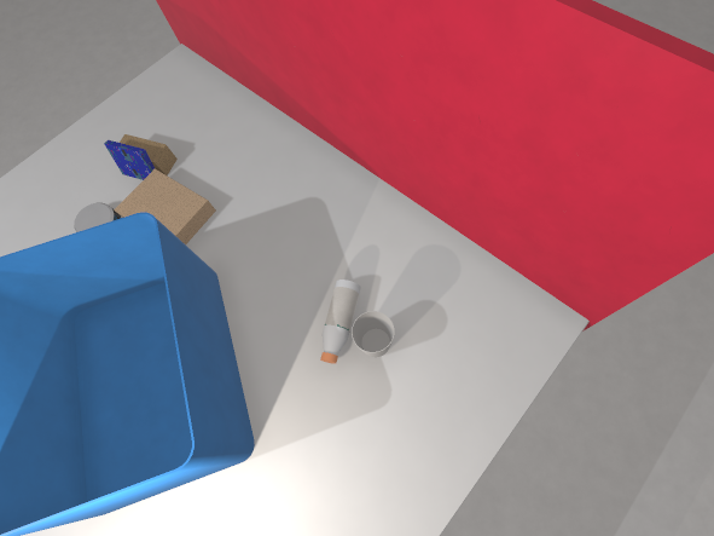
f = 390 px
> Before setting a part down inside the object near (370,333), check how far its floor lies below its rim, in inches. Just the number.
3
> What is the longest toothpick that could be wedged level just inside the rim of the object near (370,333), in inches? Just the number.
3
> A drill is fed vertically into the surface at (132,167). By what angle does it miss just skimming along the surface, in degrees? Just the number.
15
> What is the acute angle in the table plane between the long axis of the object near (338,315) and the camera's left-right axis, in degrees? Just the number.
76
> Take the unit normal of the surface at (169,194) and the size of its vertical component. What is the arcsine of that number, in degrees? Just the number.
90
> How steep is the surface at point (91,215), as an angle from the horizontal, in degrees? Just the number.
0
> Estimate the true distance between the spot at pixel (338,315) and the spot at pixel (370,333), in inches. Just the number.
3
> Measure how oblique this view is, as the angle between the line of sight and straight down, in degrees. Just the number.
25
